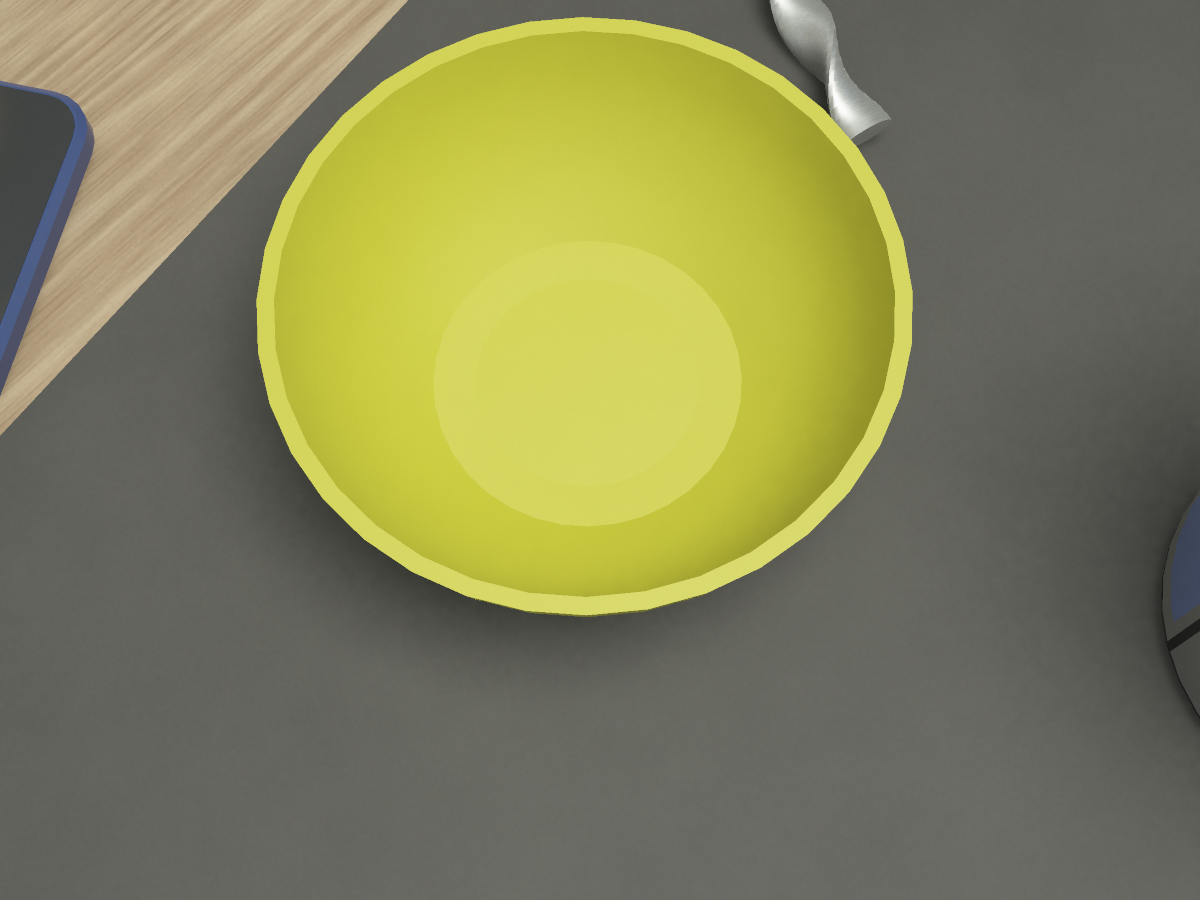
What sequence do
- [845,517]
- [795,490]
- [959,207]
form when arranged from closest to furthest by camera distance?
[795,490], [845,517], [959,207]

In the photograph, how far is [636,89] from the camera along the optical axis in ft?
1.001

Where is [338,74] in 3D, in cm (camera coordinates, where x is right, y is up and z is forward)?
(-5.5, 8.0, 34.2)

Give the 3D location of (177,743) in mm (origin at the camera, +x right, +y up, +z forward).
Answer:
(-77, -53, 293)

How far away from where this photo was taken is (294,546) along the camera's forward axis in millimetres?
306

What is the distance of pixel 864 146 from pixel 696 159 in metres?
0.044

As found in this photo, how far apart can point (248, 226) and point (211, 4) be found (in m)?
0.055

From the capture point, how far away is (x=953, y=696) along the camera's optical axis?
0.295 metres

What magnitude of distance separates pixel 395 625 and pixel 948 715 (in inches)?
4.06

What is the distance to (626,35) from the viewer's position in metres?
0.295

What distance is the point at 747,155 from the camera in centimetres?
30.5

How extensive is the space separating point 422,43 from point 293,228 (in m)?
0.079

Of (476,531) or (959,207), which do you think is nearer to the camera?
(476,531)

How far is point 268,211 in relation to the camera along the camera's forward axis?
330 mm

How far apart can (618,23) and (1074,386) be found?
4.45 inches

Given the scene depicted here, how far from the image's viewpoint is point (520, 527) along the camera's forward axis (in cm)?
29.9

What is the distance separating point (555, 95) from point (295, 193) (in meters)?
0.055

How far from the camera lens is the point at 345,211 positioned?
296 millimetres

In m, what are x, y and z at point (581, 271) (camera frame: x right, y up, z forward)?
(-0.004, 0.036, 0.320)

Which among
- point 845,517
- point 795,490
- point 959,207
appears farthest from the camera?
point 959,207

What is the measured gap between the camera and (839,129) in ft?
0.943

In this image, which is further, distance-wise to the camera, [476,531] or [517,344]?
[517,344]

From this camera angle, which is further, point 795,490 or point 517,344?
point 517,344
